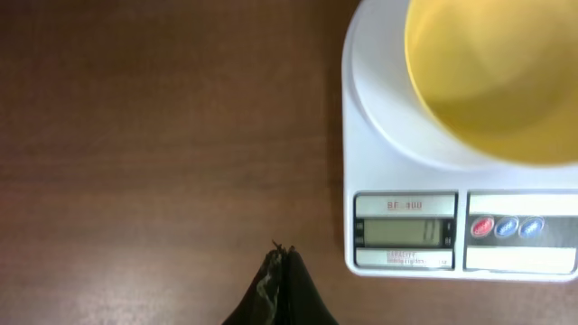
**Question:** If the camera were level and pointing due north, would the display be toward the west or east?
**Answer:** East

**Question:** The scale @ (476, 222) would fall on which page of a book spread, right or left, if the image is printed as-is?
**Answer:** Right

